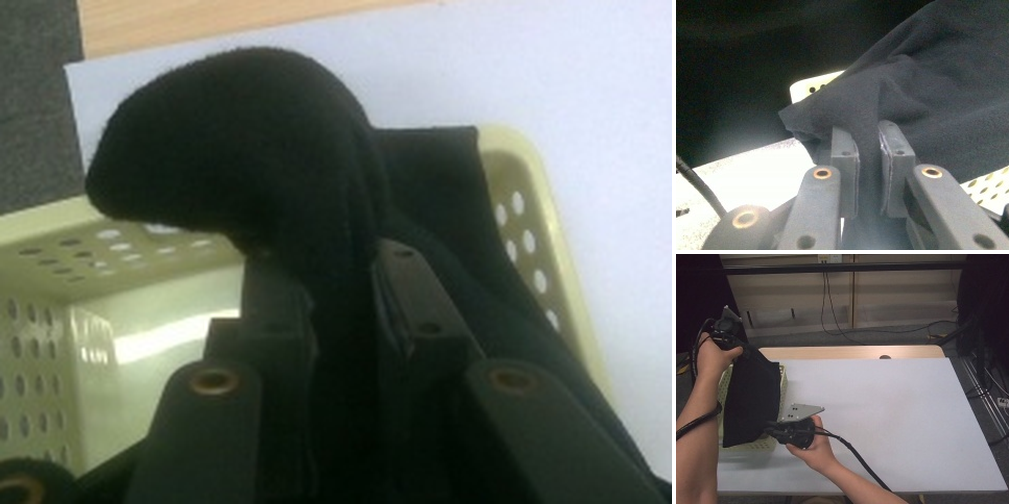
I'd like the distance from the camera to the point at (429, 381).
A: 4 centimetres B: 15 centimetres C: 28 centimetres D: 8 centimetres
D

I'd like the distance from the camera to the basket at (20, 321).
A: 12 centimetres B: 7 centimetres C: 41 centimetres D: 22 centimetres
D

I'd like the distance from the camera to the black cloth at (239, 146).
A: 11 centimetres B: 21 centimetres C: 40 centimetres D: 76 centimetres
A

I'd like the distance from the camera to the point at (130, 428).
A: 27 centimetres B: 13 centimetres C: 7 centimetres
A

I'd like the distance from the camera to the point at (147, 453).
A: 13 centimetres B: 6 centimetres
B

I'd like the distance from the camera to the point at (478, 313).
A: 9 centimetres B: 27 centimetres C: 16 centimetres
C

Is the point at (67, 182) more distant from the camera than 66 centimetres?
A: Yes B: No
A

